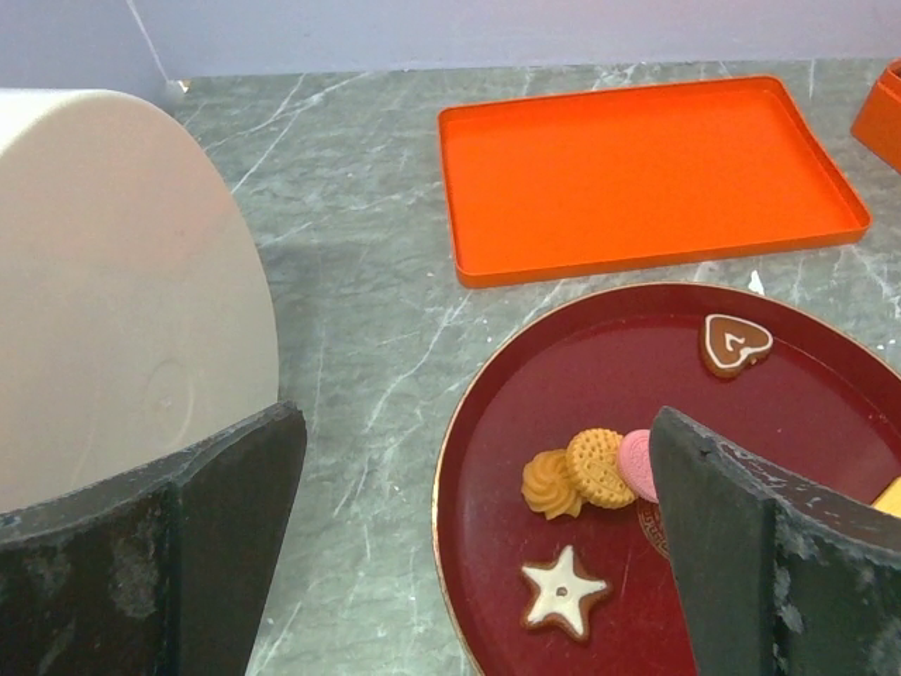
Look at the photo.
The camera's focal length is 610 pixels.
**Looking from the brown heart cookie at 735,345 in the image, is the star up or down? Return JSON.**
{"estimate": "down"}

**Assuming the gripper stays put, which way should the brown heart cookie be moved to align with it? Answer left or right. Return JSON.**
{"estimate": "left"}

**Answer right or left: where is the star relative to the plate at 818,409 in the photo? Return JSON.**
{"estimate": "left"}

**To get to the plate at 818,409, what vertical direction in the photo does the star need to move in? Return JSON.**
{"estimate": "up"}

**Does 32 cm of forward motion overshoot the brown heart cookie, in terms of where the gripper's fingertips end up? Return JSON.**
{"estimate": true}

